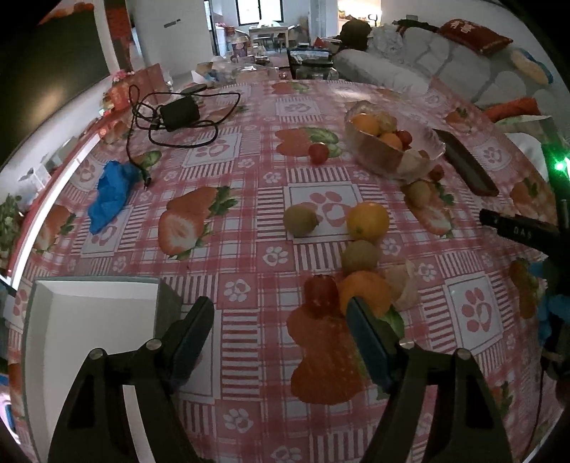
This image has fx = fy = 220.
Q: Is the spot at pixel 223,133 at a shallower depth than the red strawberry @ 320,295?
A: no
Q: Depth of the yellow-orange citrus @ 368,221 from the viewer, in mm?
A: 150 millimeters
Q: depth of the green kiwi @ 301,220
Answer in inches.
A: 6.5 inches
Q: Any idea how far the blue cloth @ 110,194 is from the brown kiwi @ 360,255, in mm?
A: 289 millimeters
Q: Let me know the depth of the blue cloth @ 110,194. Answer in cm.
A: 21.3 centimeters
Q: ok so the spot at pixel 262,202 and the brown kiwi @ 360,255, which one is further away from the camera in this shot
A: the spot at pixel 262,202
